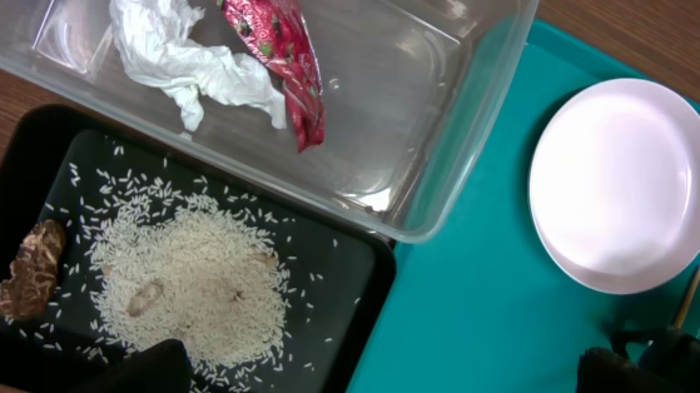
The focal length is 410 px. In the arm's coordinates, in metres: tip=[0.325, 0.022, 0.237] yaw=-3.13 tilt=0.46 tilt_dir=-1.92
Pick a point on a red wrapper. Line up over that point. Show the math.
Red wrapper: at (263, 13)
Where the gripper would land: (334, 250)
Offset right in the image ≈ -0.053 m
Offset up in the image ≈ 0.170 m
Image right, in the arm's axes = (cos(yaw), sin(yaw)) = (cos(-3.13), sin(-3.13)) = (-1.000, -0.012)
Image up, in the arm's axes = (-sin(yaw), cos(yaw)) = (0.012, -1.000)
Move = offset right × image right + offset up × image up = -0.053 × (-1.000, -0.012) + 0.170 × (0.012, -1.000) = (0.055, -0.169) m
New position = tip + move = (0.325, 0.022) + (0.055, -0.169) = (0.380, -0.147) m
Length of the move = √(0.055² + (-0.169)²) = 0.178 m
Lined up before moving (within 0.02 m)? 0.178 ≥ 0.02, so no
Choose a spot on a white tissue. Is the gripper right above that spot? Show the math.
White tissue: at (168, 63)
Where the gripper would land: (334, 250)
Offset right in the image ≈ -0.113 m
Offset up in the image ≈ 0.128 m
Image right, in the arm's axes = (cos(yaw), sin(yaw)) = (cos(-3.13), sin(-3.13)) = (-1.000, -0.012)
Image up, in the arm's axes = (-sin(yaw), cos(yaw)) = (0.012, -1.000)
Move = offset right × image right + offset up × image up = -0.113 × (-1.000, -0.012) + 0.128 × (0.012, -1.000) = (0.115, -0.127) m
New position = tip + move = (0.325, 0.022) + (0.115, -0.127) = (0.440, -0.105) m
Length of the move = √(0.115² + (-0.127)²) = 0.171 m
Lined up (within 0.02 m)? 0.171 ≥ 0.02, so no
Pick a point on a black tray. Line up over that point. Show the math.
Black tray: at (60, 137)
Where the gripper would land: (334, 250)
Offset right in the image ≈ -0.199 m
Offset up in the image ≈ 0.083 m
Image right, in the arm's axes = (cos(yaw), sin(yaw)) = (cos(-3.13), sin(-3.13)) = (-1.000, -0.012)
Image up, in the arm's axes = (-sin(yaw), cos(yaw)) = (0.012, -1.000)
Move = offset right × image right + offset up × image up = -0.199 × (-1.000, -0.012) + 0.083 × (0.012, -1.000) = (0.200, -0.081) m
New position = tip + move = (0.325, 0.022) + (0.200, -0.081) = (0.525, -0.059) m
Length of the move = √(0.200² + (-0.081)²) = 0.216 m
Lined up before moving (within 0.02 m)? 0.216 ≥ 0.02, so no
